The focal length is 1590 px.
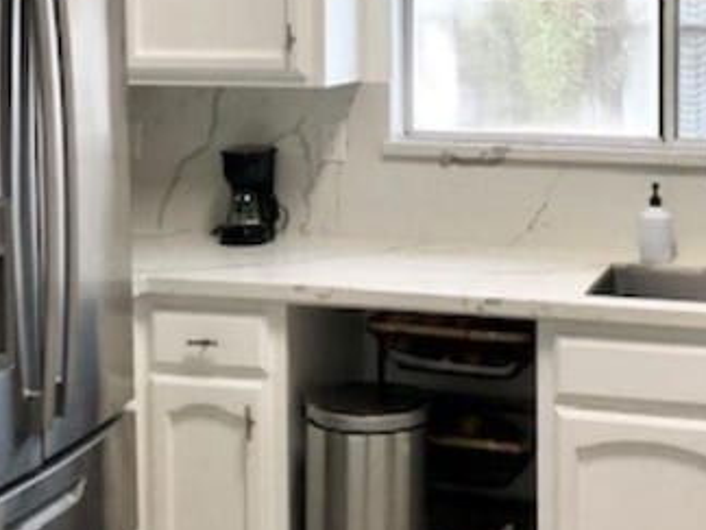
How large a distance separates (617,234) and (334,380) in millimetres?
776

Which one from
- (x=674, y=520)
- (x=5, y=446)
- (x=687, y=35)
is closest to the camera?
(x=5, y=446)

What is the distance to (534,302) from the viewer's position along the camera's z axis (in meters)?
3.28

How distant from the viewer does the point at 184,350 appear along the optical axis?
358 centimetres

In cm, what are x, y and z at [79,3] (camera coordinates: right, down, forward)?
(-49, -47, 286)

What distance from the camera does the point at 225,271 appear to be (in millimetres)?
3616

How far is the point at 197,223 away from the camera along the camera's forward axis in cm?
422

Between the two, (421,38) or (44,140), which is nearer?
(44,140)

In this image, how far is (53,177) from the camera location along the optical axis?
2.77 m

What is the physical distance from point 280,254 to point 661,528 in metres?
1.16

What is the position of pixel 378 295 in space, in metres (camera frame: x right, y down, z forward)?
(0.05, 0.07, 3.39)

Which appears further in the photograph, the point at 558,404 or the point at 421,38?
the point at 421,38

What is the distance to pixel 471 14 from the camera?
13.3 feet

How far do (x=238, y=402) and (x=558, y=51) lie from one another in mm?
1211

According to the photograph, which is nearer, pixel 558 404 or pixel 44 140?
pixel 44 140

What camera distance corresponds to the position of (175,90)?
419 centimetres

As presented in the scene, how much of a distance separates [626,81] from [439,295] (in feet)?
2.96

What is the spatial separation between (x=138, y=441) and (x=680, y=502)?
1221mm

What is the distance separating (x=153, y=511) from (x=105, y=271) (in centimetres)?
85

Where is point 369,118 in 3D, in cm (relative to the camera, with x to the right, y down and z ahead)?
(4, -37, 406)

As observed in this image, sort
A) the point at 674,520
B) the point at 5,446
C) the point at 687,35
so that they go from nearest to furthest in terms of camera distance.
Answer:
the point at 5,446 → the point at 674,520 → the point at 687,35

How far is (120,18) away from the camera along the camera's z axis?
9.95 ft

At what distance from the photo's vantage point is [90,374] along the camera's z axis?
3.00 metres
